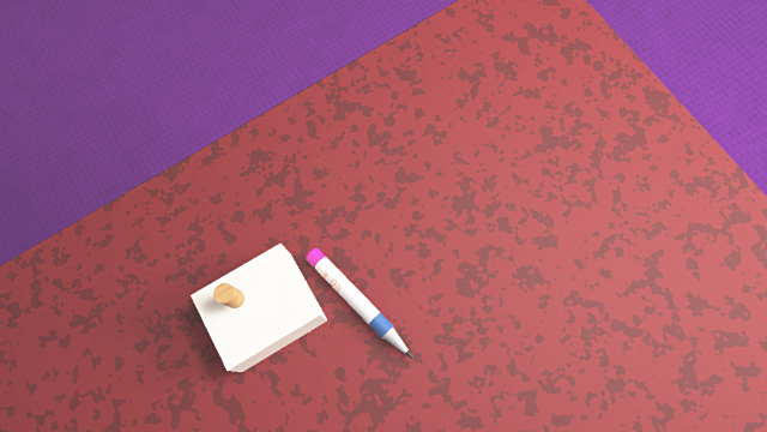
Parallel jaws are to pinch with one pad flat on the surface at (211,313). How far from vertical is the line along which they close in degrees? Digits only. 0
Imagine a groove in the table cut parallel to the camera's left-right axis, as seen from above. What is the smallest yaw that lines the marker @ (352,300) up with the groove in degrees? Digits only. 46
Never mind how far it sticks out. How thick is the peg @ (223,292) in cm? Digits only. 1.5
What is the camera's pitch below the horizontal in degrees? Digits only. 72
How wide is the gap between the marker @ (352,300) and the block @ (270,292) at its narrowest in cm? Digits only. 1.0
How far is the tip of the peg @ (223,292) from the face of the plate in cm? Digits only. 2.8
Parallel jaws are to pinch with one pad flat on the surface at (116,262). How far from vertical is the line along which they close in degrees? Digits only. 0
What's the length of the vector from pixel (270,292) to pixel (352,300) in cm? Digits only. 6.6
